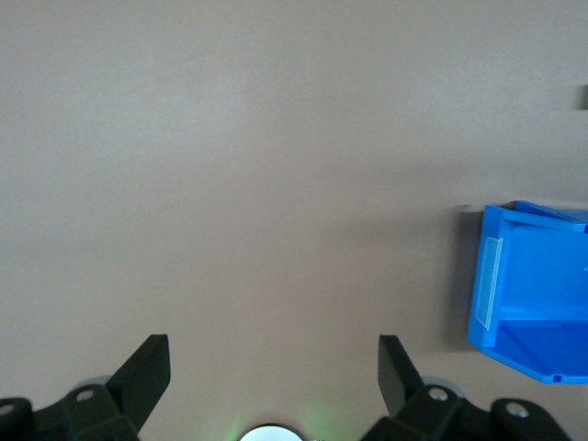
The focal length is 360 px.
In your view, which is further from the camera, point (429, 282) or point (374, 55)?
point (429, 282)

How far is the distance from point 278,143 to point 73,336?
527 millimetres

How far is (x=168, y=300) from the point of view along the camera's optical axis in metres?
0.640

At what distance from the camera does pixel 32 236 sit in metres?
0.615

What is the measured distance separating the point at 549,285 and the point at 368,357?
1.130 feet

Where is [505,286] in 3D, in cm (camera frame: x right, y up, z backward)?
(36.9, -10.9, -62.4)

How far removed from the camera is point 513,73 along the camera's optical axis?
1.761 ft

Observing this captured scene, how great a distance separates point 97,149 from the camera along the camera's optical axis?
576 millimetres

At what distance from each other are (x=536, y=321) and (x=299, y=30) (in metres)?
0.642

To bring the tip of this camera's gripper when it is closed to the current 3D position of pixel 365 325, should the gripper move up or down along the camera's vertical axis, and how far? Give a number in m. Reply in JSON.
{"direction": "down", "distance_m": 0.121}

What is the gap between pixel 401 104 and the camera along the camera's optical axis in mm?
550

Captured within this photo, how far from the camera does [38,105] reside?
56.2 cm

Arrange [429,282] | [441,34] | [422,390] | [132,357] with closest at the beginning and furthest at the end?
[422,390], [132,357], [441,34], [429,282]

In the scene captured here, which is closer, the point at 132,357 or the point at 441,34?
the point at 132,357

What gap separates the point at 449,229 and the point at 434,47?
0.286 m

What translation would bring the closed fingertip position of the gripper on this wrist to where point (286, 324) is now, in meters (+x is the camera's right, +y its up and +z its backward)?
(-0.009, -0.120, -0.482)

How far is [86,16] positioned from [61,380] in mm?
651

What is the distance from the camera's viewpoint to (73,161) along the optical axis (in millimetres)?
582

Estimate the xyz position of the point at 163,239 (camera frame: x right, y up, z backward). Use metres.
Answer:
(-0.228, -0.026, -0.612)

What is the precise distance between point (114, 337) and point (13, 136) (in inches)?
15.14

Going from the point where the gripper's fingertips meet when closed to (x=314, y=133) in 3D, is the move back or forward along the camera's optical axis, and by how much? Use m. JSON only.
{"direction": "forward", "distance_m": 0.400}

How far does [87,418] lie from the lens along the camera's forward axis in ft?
0.308

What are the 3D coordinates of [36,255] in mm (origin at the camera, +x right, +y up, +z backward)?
(-460, -56, -623)

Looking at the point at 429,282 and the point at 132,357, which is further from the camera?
the point at 429,282

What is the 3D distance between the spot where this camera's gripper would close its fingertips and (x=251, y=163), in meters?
0.448

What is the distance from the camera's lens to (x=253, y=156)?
22.64 inches

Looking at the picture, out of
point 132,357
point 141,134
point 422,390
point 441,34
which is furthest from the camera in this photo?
point 141,134
